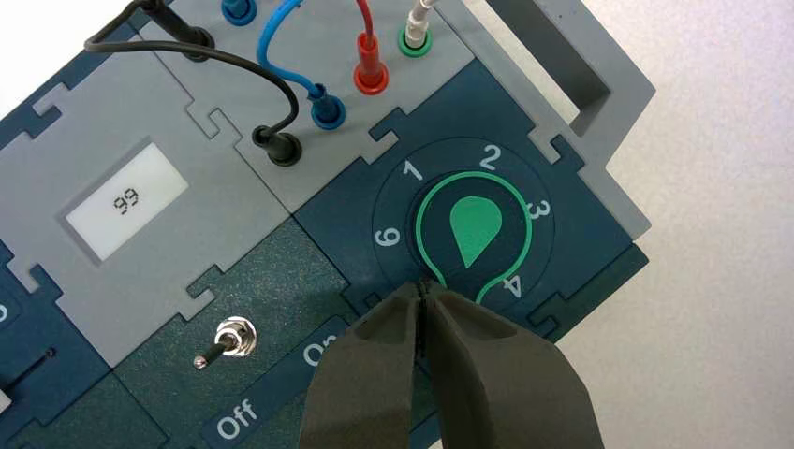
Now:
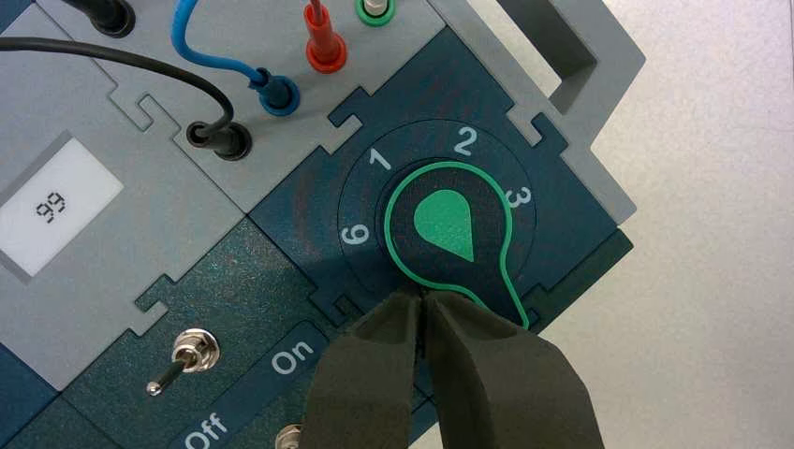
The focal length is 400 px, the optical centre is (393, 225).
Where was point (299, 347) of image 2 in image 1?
[329, 340]
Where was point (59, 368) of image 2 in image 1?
[114, 345]
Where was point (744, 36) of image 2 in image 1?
[757, 80]
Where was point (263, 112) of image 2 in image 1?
[313, 125]
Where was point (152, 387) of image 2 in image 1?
[198, 361]
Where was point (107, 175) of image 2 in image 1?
[176, 175]
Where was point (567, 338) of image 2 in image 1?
[589, 364]
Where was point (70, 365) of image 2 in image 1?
[124, 343]
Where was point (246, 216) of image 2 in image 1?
[291, 216]
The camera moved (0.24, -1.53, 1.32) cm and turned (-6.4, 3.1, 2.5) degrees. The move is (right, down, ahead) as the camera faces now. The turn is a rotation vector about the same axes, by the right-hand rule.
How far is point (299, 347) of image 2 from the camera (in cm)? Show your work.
Match in image 1: (329, 340)
Lens distortion: small
With the camera's turn undone = (329, 340) rotated by (6.4, -3.1, -2.5) degrees = (313, 297)
Parallax in y = 297 − 347 = -50 px
Pixels from centre = 297 − 225 = 72 px
Depth = (focal length × move down − pixels from centre × move ahead) / parallax = (400 × (-1.53) − 72 × 1.32) / (-50) = (-612 − 95.04) / (-50) = -707.04 / (-50) = 14.1 cm
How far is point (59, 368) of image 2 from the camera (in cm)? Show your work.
Match in image 1: (114, 345)
Lens distortion: small
With the camera's turn undone = (114, 345) rotated by (6.4, -3.1, -2.5) degrees = (94, 314)
Parallax in y = 314 − 368 = -54 px
Pixels from centre = 314 − 225 = 89 px
Depth = (focal length × move down − pixels from centre × move ahead) / parallax = (400 × (-1.53) − 89 × 1.32) / (-54) = (-612 − 117.48) / (-54) = -729.48 / (-54) = 13.5 cm
